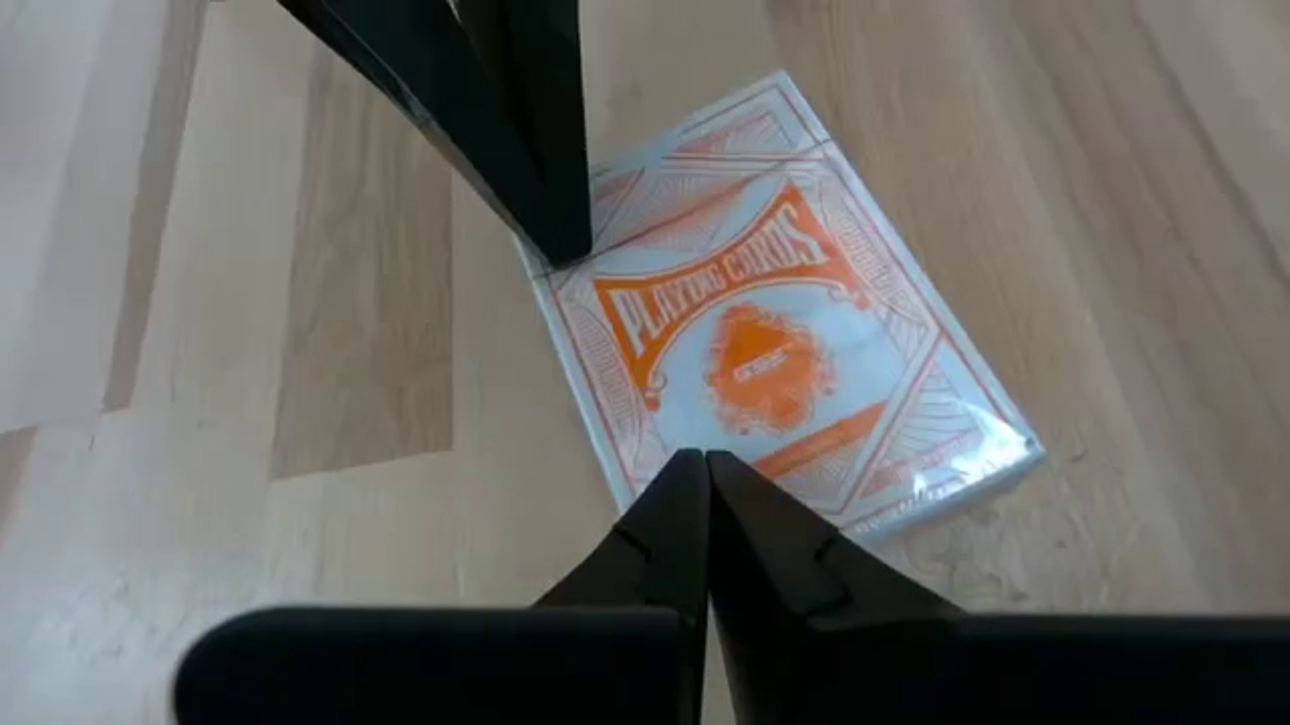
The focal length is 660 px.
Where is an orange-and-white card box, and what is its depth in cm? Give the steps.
Position in the image: (758, 335)
Edge pixels: (593, 440), (916, 262)
Span in the image = √((916 - 593)² + (440 - 262)²) = 369 px
Physical span ≈ 6.7 cm
Distance = focal length × physical span / span in the image = 660 × 6.7 / 369 = 12.0 cm
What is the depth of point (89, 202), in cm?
17.0
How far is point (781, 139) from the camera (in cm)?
13.2
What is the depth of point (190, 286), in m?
0.154
